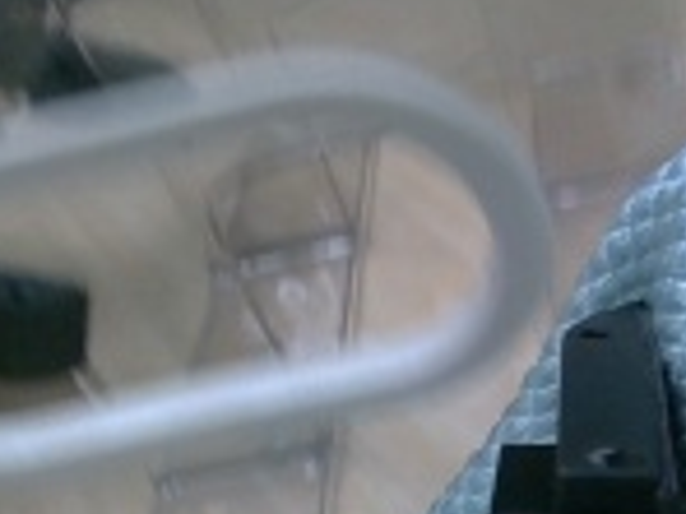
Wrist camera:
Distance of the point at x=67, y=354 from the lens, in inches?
about 8.2 inches
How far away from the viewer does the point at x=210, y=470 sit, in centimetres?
about 25.3 centimetres
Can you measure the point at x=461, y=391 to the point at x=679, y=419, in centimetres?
about 15.6 centimetres
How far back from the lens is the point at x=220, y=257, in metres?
about 0.324 metres
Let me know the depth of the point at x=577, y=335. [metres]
about 0.092 metres
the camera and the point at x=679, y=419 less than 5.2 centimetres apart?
no
